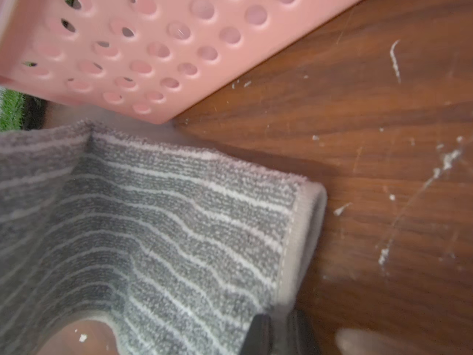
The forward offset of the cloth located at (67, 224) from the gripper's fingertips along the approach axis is 5 centimetres.
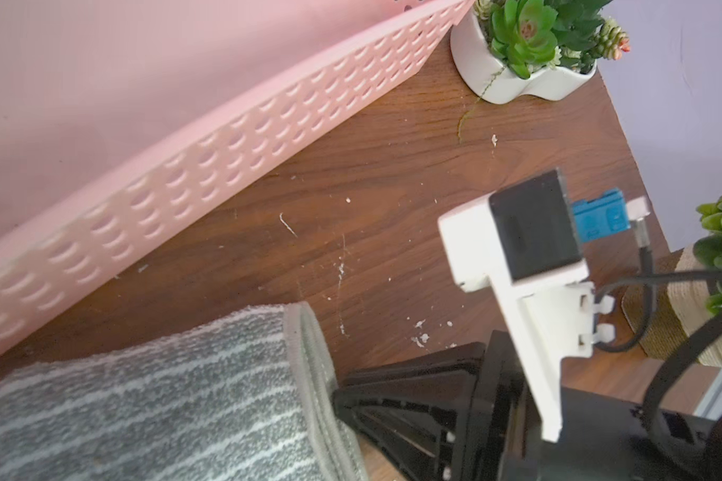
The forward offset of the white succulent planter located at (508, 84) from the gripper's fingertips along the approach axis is 27 centimetres.
